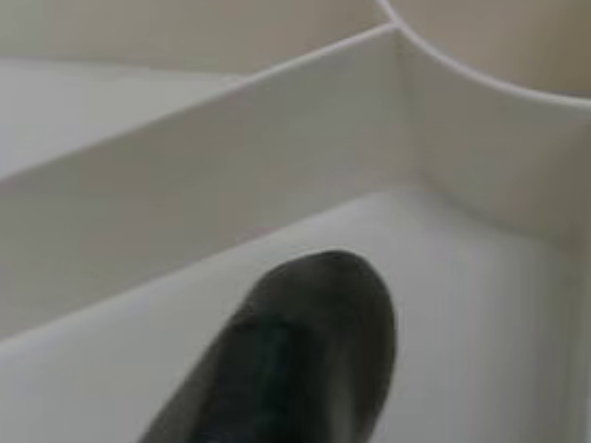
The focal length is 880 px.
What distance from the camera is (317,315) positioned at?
79mm

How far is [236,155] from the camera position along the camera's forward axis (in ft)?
0.445

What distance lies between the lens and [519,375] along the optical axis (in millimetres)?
114

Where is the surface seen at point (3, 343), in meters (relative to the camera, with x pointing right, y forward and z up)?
(-0.047, 0.150, -0.020)

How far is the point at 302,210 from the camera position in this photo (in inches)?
5.70

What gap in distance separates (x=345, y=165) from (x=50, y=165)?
1.72 inches

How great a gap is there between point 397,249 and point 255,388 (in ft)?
0.241

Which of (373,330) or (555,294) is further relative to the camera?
(555,294)

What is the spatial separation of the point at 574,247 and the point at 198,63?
8.0 centimetres

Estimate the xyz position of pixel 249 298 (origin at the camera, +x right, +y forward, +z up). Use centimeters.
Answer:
(-0.4, 8.6, -0.7)

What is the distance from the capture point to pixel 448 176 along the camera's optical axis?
0.139 meters

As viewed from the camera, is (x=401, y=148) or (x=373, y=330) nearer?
(x=373, y=330)

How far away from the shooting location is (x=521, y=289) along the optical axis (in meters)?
0.126

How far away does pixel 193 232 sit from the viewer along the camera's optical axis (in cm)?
14.4

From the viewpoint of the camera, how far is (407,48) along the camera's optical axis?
0.125 m

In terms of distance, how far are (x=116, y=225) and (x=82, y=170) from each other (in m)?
0.011

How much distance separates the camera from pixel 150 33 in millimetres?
167

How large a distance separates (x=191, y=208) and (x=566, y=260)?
59 millimetres

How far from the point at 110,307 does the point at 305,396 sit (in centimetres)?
8.5

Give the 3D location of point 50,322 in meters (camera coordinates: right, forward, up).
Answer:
(-0.039, 0.149, -0.016)
